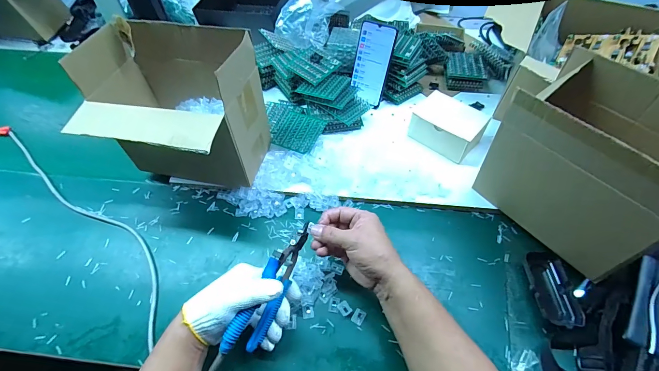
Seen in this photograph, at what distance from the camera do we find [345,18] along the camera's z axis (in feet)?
2.400

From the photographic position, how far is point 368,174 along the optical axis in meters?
0.594

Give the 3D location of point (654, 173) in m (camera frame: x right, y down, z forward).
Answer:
(0.332, -0.013, 0.332)

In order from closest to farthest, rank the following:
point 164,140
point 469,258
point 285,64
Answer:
point 164,140
point 469,258
point 285,64

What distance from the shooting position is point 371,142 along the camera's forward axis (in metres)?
0.656

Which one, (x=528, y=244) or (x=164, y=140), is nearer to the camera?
(x=164, y=140)

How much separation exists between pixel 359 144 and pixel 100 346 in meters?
0.529

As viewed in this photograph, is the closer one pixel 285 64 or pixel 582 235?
pixel 582 235

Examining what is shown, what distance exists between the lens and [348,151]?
2.068ft

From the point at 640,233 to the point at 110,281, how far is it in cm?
72.3

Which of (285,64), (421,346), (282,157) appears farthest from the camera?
(285,64)

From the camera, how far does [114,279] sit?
51.3 cm

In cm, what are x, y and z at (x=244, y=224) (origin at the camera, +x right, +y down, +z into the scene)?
(-14.8, 6.9, 56.9)

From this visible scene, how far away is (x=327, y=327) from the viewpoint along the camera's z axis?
0.473m

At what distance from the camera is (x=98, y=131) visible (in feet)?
1.519

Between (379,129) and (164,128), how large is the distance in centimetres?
40.5

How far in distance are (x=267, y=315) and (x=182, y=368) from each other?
11.4 cm

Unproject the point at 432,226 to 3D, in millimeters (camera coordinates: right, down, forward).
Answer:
(178, 71, 562)

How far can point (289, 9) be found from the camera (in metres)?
0.667

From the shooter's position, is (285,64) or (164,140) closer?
(164,140)

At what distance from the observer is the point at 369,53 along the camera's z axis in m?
0.673

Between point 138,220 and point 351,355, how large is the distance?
42.6 cm

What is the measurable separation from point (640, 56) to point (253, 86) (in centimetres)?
65.5
